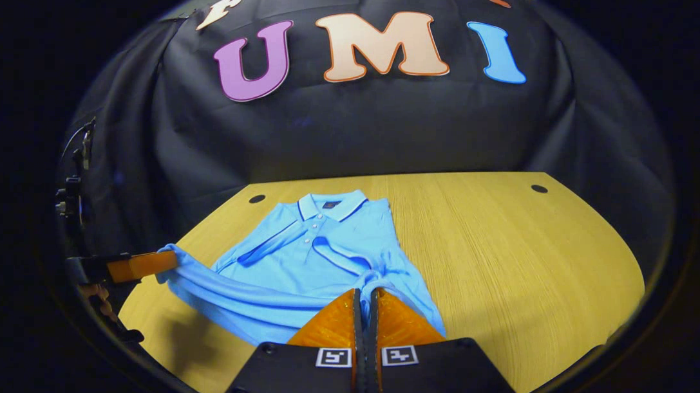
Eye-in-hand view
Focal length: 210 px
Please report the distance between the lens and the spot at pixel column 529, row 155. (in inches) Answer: 20.0 inches
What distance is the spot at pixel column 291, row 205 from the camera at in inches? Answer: 19.7 inches
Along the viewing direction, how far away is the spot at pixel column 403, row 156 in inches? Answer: 23.0 inches
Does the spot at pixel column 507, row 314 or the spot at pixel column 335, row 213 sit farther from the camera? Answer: the spot at pixel column 335, row 213
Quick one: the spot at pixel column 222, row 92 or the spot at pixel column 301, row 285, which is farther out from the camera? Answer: the spot at pixel column 222, row 92
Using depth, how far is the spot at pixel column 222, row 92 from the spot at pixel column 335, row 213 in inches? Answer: 23.3 inches
